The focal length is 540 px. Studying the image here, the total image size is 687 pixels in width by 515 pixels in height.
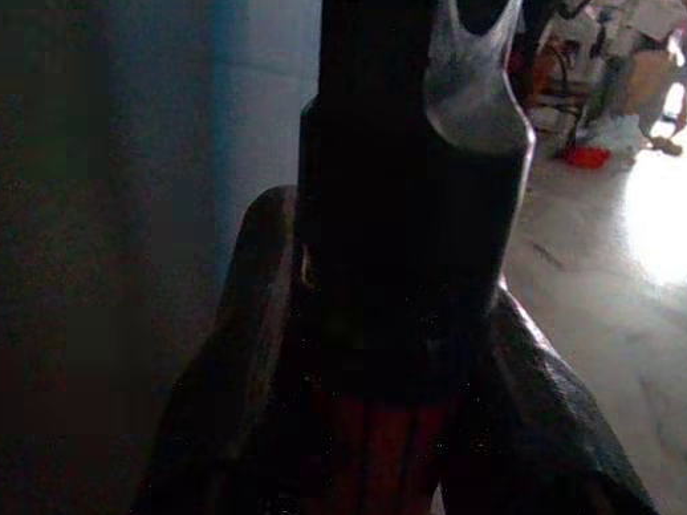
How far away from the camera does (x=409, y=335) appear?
0.191ft

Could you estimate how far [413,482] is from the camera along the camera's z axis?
0.229 ft

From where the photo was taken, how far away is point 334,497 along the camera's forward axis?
7.2 cm

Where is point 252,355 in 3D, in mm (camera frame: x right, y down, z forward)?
(-11, 11, 63)

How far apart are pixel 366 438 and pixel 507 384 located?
1.8 cm

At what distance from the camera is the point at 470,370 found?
65mm

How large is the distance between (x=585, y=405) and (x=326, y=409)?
29 millimetres

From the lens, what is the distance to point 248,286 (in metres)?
0.072

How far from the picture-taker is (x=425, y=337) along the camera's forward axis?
2.31 inches

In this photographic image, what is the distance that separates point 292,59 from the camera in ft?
2.473

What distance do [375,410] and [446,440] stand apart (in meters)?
0.012

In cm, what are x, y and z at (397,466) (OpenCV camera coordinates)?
(0.7, 2.6, 6.7)

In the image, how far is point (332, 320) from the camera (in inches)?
2.33

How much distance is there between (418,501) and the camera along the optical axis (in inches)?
2.88

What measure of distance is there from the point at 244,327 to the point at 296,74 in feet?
2.448

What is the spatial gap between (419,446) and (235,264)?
36 mm

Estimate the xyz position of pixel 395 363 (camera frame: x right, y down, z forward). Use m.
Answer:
(0.006, 0.011, 0.059)
